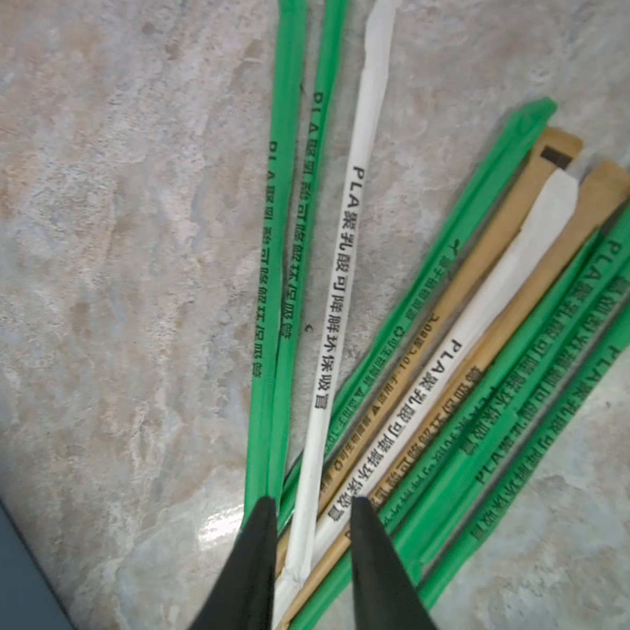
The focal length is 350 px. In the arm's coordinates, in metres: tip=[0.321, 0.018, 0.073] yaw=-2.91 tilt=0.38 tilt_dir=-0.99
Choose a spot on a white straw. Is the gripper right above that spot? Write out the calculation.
White straw: pixel (295, 576)
Spot straight below the gripper: (347, 427)
Offset right in the picture ≈ -0.022 m
Offset up in the picture ≈ -0.067 m
Picture right, in the arm's axes = (cos(yaw), sin(yaw)) = (cos(-2.91), sin(-2.91)) = (-0.973, -0.230)
Picture up, in the arm's axes = (-sin(yaw), cos(yaw)) = (0.230, -0.973)
Move = offset right × picture right + offset up × picture up = -0.022 × (-0.973, -0.230) + (-0.067) × (0.230, -0.973) = (0.006, 0.070) m
Target = tip + move = (0.321, 0.018) + (0.006, 0.070) = (0.327, 0.088) m
Distance to move = √(0.006² + 0.070²) = 0.070 m
Lined up (within 0.02 m)? 0.070 ≥ 0.02, so no
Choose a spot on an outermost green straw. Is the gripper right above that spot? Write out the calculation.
Outermost green straw: pixel (526, 125)
Spot straight below the gripper: (347, 427)
Offset right in the picture ≈ 0.063 m
Offset up in the picture ≈ 0.110 m
Picture right, in the arm's axes = (cos(yaw), sin(yaw)) = (cos(-2.91), sin(-2.91)) = (-0.973, -0.230)
Picture up, in the arm's axes = (-sin(yaw), cos(yaw)) = (0.230, -0.973)
Move = offset right × picture right + offset up × picture up = 0.063 × (-0.973, -0.230) + 0.110 × (0.230, -0.973) = (-0.036, -0.122) m
Target = tip + move = (0.321, 0.018) + (-0.036, -0.122) = (0.285, -0.104) m
Distance to move = √((-0.036)² + (-0.122)²) = 0.127 m
Lined up (within 0.02 m)? 0.127 ≥ 0.02, so no
